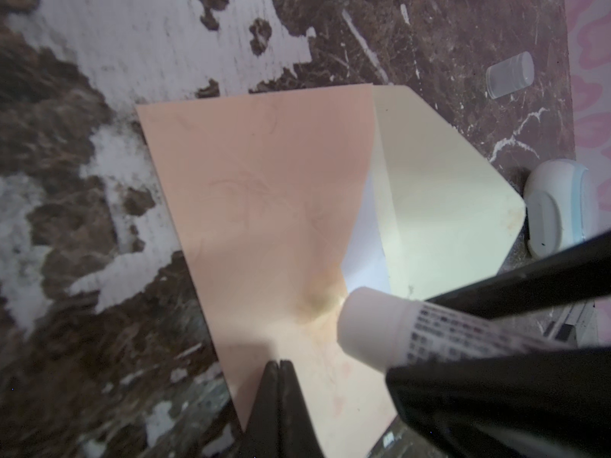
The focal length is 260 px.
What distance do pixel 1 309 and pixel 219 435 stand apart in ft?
0.235

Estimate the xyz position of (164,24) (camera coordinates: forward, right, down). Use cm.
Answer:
(7.6, -4.5, -6.0)

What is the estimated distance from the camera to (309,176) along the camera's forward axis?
0.109 meters

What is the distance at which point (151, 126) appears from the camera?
73 millimetres

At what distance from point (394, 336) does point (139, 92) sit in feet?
0.327

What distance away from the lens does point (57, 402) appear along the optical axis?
0.191 feet

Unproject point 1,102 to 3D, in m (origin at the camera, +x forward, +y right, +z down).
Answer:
(0.053, -0.072, -0.028)

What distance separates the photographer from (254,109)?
9.5cm

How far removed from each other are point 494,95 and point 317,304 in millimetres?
248

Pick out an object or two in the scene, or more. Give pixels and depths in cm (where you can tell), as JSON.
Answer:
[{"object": "white letter", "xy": [368, 245], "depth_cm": 13.2}, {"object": "clear cap", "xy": [509, 75]}, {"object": "white glue stick", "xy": [377, 329], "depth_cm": 8.0}]

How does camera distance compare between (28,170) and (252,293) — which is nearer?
(28,170)

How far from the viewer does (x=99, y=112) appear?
6.5 cm

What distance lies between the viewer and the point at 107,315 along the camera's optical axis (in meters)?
0.065

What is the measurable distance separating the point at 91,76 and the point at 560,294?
13.1cm

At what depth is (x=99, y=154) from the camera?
6.5 centimetres

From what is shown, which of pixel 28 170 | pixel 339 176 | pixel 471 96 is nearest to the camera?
pixel 28 170

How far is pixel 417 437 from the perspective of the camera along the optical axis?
161 millimetres

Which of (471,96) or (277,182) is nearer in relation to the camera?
(277,182)
